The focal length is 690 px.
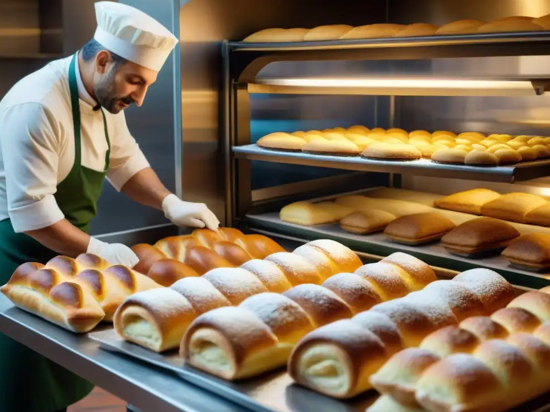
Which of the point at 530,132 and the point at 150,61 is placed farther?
the point at 530,132

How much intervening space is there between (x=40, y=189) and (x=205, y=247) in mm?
572

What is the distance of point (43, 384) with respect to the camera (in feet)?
7.83

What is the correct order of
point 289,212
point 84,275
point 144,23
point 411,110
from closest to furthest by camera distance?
point 84,275 → point 144,23 → point 289,212 → point 411,110

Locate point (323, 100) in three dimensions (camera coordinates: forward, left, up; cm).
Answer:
(336, -24, 51)

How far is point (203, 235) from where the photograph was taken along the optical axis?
2.46m

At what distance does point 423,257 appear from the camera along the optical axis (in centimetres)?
232

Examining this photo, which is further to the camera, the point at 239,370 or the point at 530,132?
the point at 530,132

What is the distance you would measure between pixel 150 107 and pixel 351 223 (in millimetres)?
1055

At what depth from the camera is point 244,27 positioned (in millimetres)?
2953

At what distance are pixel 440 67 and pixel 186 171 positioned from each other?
1312mm

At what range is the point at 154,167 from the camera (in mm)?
3070

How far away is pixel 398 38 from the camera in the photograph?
2206mm

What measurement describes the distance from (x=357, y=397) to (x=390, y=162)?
3.55 feet

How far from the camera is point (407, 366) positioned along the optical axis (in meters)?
1.26

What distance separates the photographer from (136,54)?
2.34 m

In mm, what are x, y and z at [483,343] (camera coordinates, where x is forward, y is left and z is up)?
(1345, -404, -268)

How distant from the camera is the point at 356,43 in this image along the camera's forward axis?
2312 mm

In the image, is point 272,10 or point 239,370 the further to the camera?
point 272,10

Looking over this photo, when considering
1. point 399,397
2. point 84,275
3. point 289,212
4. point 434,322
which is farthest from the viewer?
point 289,212

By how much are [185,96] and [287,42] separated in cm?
51

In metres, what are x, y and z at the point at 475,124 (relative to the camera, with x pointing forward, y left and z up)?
(3.12, -0.90, 0.37)

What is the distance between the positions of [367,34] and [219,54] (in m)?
0.67
